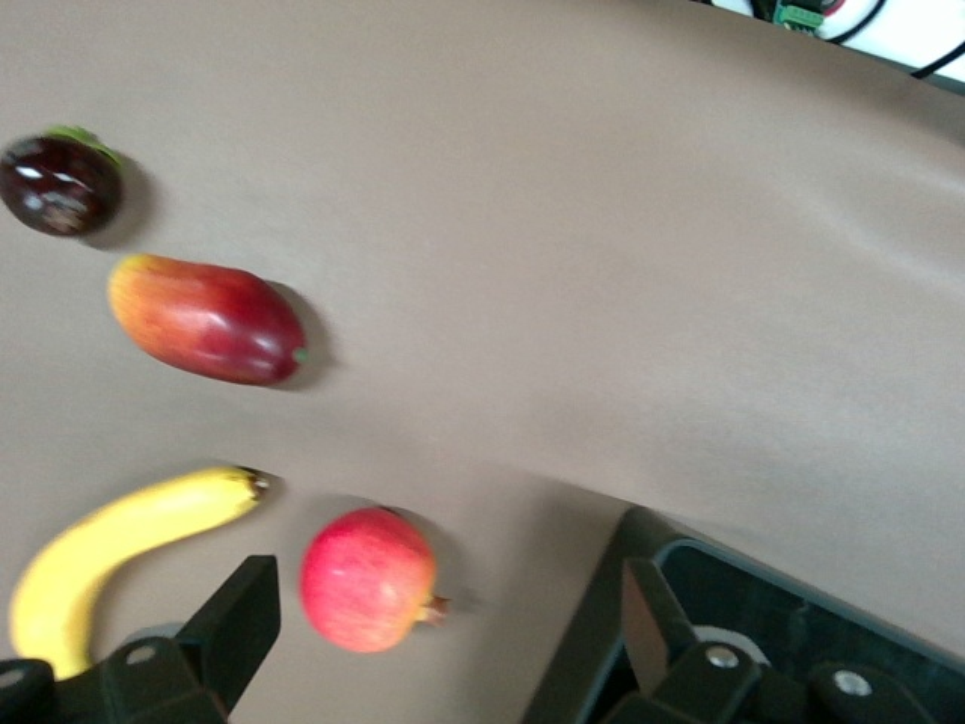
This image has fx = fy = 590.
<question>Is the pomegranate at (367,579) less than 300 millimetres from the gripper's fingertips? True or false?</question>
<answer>true</answer>
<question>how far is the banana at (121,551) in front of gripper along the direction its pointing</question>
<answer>180 millimetres</answer>
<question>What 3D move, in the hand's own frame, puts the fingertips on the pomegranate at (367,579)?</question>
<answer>left by 54 millimetres; down by 64 millimetres; forward by 143 millimetres</answer>
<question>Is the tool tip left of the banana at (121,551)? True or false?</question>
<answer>false</answer>
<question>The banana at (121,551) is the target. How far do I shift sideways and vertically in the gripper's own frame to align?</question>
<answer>left by 211 millimetres; down by 64 millimetres</answer>
